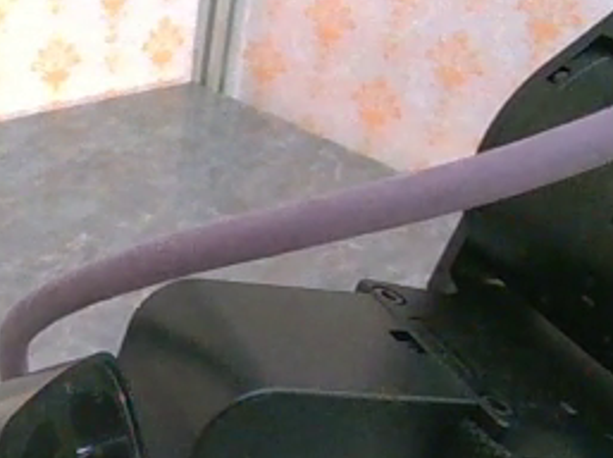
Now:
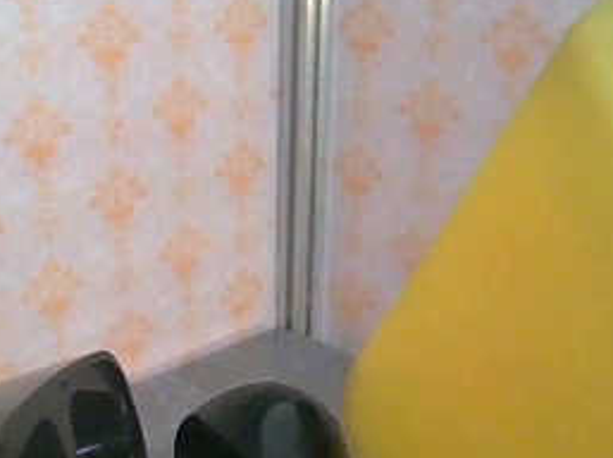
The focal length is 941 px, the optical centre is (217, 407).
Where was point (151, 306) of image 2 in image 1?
[78, 36]
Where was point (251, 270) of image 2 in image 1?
[174, 21]
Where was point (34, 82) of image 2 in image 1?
out of view
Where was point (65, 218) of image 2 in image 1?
out of view
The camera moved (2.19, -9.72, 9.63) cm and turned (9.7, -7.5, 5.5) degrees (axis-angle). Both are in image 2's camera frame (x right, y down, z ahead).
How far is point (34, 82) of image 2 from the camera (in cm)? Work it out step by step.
Match in image 1: out of view, so can't triangulate
Depth ≈ 69.1 cm
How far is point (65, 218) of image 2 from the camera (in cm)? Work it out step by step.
Match in image 1: out of view, so can't triangulate
Depth ≈ 74.7 cm
